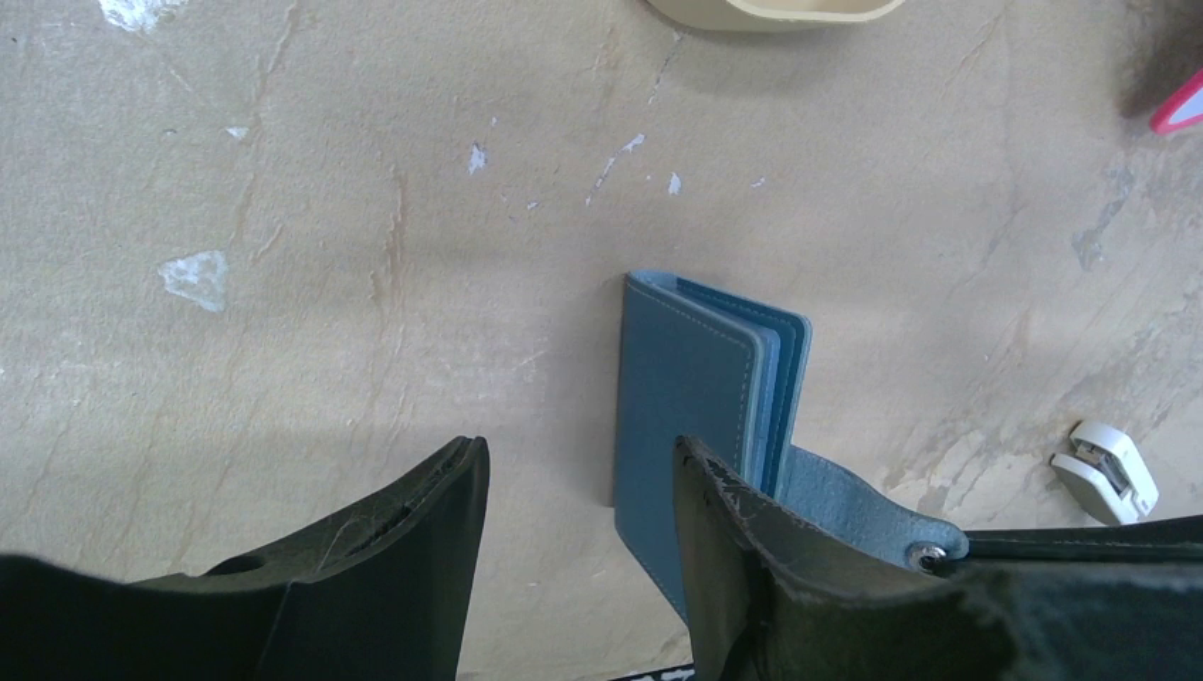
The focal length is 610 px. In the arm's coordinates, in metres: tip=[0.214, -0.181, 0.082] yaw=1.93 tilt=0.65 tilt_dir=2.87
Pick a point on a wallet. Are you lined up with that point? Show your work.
Wallet: pixel (715, 348)
Spot straight below the gripper: (498, 355)
Gap right in the picture ~ 0.055 m
Gap up in the picture ~ 0.012 m
Picture right, in the arm's axes = (cos(yaw), sin(yaw)) = (cos(1.93), sin(1.93)) = (-0.352, 0.936)
Picture up, in the arm's axes = (-sin(yaw), cos(yaw)) = (-0.936, -0.352)
Move = gap right * picture right + gap up * picture up = 0.055 * (-0.352, 0.936) + 0.012 * (-0.936, -0.352) = (-0.031, 0.047) m
Goal = tip + move = (0.214, -0.181) + (-0.031, 0.047) = (0.183, -0.134) m
Distance to move = sqrt((-0.031)**2 + 0.047**2) = 0.056 m
Lined up (within 0.02 m)? 0.056 >= 0.02, so no
